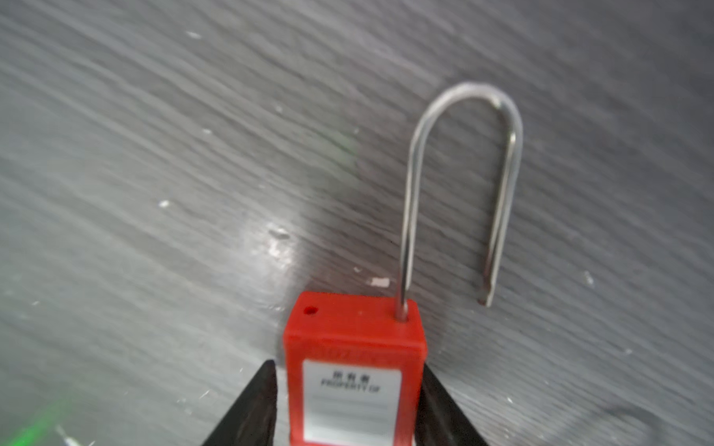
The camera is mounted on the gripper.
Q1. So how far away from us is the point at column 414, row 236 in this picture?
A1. It's roughly 3.2in from the lens.

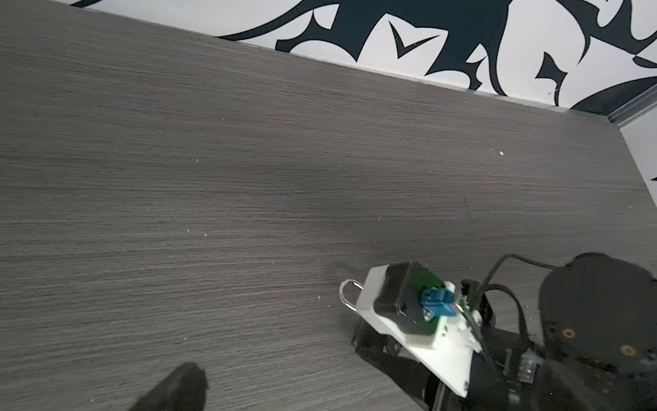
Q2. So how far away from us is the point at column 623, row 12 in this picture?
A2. It's roughly 18.6in from the lens.

